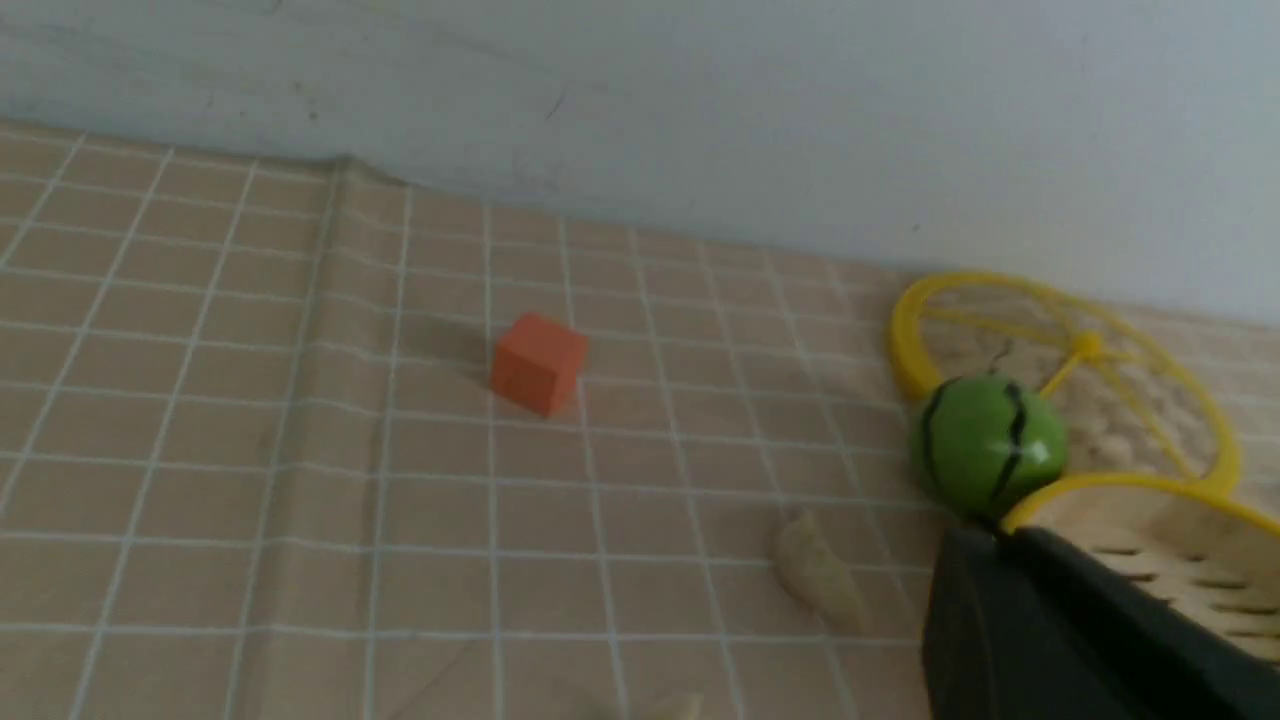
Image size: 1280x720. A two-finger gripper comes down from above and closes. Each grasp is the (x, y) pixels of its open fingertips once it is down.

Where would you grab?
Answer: [[487, 353], [586, 400]]

